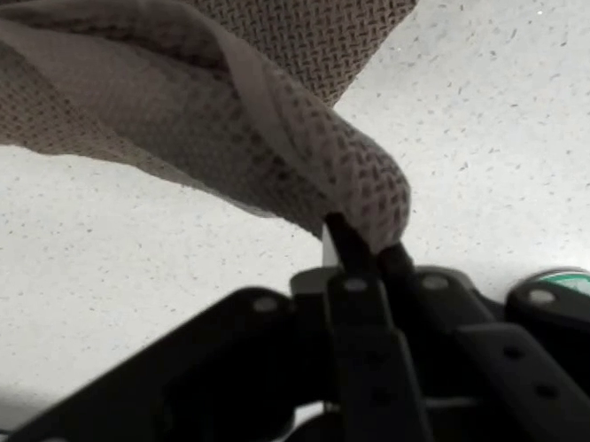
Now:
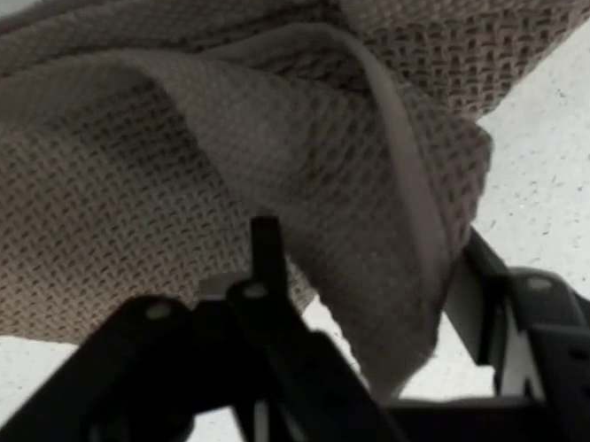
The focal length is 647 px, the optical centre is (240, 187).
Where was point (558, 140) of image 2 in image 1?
out of view
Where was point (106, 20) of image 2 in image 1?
out of view
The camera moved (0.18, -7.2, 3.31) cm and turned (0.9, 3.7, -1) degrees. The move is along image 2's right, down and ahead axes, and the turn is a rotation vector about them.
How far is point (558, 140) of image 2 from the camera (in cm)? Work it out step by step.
In image 1: out of view, so can't triangulate
Estimated depth ~ 21.6 cm
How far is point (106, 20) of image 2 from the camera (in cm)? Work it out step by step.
In image 1: out of view, so can't triangulate
Estimated depth ~ 16.9 cm
